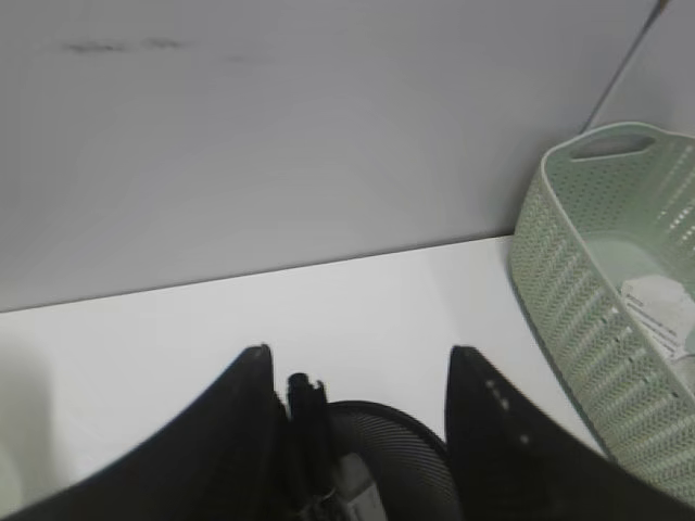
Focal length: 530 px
How far is the basket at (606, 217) laterally from where the fingertips are? -> 18.4 cm to the right
Distance from the jaw tips to the basket along the approach axis? -> roughly 27.5 cm
